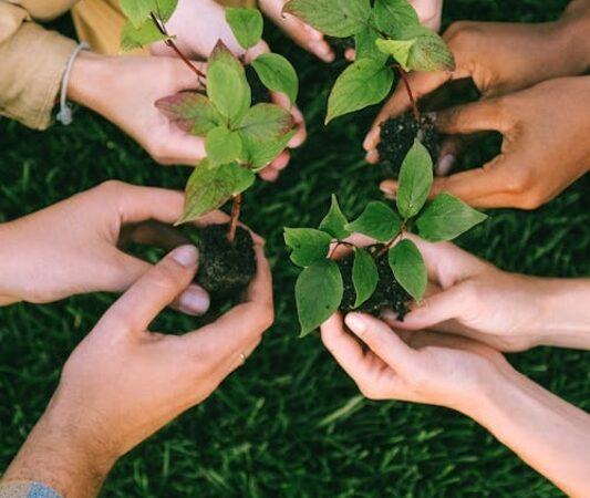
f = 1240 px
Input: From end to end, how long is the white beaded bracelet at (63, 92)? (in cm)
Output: 6.5 centimetres.
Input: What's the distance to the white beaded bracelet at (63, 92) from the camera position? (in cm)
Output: 98.0 centimetres.
